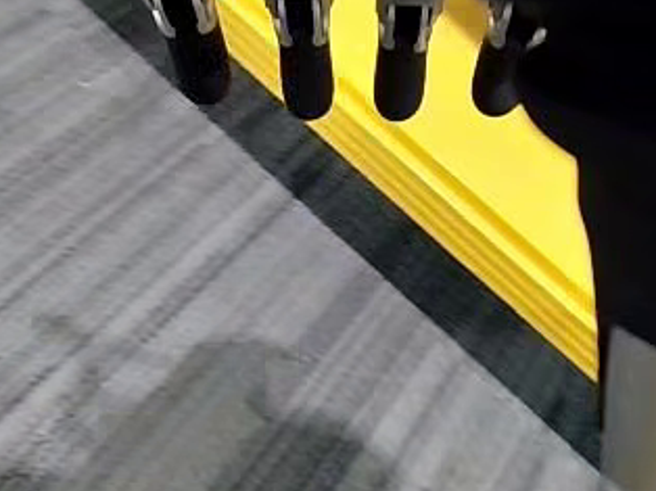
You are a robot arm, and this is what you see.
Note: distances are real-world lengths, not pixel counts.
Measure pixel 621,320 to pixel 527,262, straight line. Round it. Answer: 14 in
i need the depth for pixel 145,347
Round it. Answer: 20 in
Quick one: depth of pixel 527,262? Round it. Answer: 16 in
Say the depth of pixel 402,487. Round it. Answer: 20 in
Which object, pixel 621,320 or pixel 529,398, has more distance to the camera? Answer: pixel 529,398
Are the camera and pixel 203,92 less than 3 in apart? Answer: no
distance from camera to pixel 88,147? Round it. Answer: 23 in
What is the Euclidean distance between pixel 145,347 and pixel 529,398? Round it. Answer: 14 in
